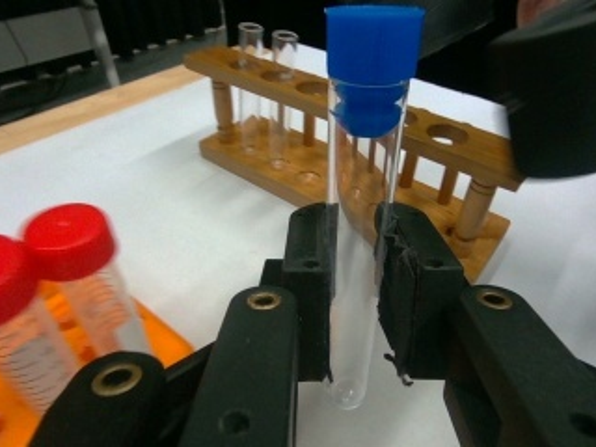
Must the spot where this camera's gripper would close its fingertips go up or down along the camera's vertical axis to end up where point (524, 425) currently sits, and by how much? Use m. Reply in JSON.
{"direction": "down", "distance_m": 0.017}

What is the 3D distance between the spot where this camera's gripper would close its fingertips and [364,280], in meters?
0.03

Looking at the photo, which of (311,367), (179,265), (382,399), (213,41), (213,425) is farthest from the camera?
(213,41)

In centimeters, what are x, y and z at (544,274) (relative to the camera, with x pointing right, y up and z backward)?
(15.9, -3.3, -25.2)

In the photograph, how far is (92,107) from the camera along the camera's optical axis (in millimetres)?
464

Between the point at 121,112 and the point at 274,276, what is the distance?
0.39m

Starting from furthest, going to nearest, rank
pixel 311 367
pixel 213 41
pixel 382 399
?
1. pixel 213 41
2. pixel 382 399
3. pixel 311 367

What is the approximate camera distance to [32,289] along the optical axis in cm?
9.6

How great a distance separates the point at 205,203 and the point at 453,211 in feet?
0.58

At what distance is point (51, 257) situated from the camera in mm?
101

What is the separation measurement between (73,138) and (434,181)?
1.049ft

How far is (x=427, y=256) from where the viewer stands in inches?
2.94

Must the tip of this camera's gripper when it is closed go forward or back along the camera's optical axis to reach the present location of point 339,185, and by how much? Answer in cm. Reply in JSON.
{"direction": "back", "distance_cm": 4.3}

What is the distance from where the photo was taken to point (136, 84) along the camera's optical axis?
1.666ft

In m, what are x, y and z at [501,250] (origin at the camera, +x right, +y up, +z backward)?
(0.139, -0.018, -0.268)

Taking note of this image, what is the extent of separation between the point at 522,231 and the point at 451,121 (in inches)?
4.44

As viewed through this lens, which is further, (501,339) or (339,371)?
(339,371)

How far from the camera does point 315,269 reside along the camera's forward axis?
2.97 inches

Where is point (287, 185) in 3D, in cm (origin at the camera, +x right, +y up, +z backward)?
(-0.7, 2.8, -29.8)

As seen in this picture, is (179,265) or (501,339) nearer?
(501,339)

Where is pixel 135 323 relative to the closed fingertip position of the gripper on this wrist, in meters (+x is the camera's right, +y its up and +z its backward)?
(-0.066, -0.024, -0.017)

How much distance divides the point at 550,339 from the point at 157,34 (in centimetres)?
250.5

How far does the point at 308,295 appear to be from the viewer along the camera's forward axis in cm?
7.6

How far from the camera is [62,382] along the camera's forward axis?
115 millimetres

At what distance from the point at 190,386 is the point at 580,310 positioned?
0.811ft

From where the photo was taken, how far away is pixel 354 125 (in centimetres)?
6.2

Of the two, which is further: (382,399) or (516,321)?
(382,399)
